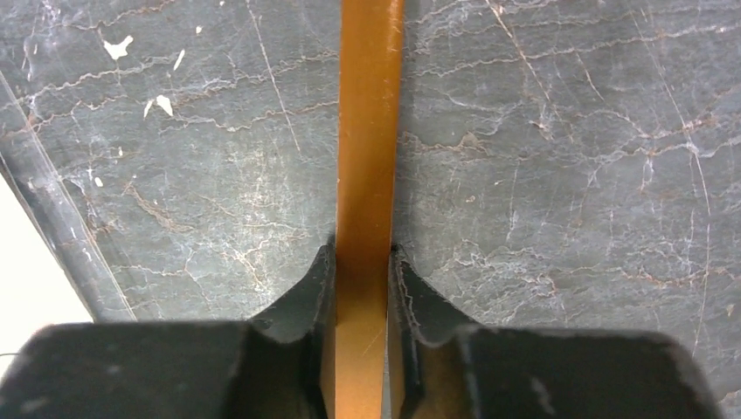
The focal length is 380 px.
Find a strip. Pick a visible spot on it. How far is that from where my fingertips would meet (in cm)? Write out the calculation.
Where the fingertips would meet: at (364, 253), depth ≈ 15.0 cm
Strip: at (358, 279), depth ≈ 13.8 cm
Ahead = object depth - fingertip depth = 13.8 - 15.0 = -1.2 cm
Right of the fingertips ≈ -0.2 cm
Down from the fingertips ≈ 0.8 cm
Straight-line distance = √(ahead² + right² + down²) = √((-1.2)² + (-0.2)² + 0.8²) = 1.5 cm
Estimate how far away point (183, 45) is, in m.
0.137
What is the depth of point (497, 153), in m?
0.144
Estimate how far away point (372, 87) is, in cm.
12.5
